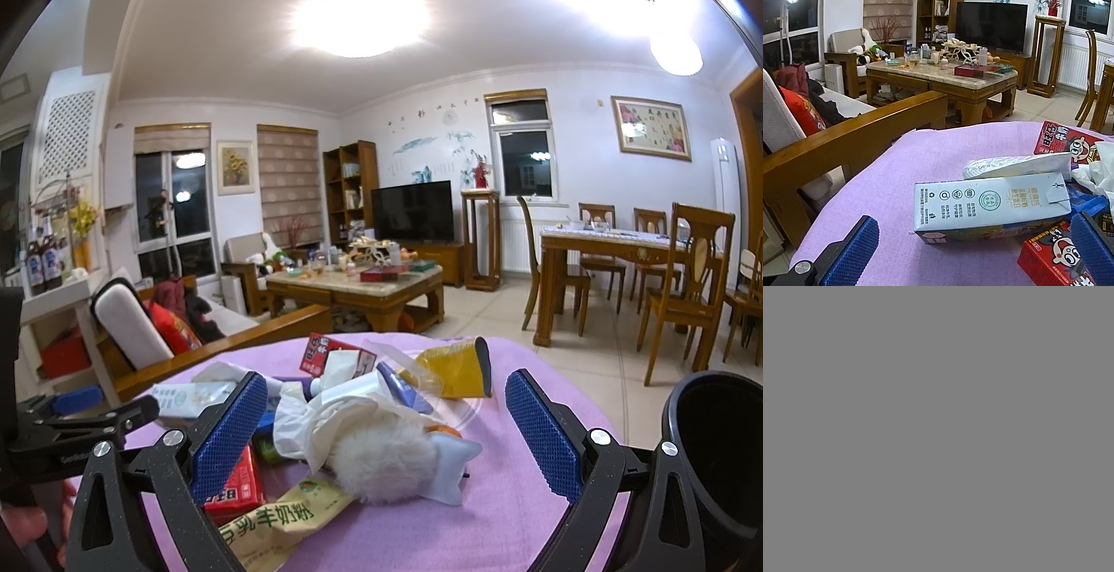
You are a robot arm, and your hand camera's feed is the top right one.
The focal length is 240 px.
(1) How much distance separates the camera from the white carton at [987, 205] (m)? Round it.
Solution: 0.18 m.
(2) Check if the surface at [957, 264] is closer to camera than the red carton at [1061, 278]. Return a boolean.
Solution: false
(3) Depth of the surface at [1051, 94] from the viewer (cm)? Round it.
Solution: I'd estimate 316 cm.
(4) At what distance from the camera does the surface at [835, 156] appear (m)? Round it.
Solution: The depth is 0.72 m.
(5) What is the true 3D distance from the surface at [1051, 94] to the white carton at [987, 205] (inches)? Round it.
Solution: I get 137 in.
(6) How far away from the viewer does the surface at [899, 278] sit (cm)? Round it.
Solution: Close to 17 cm.
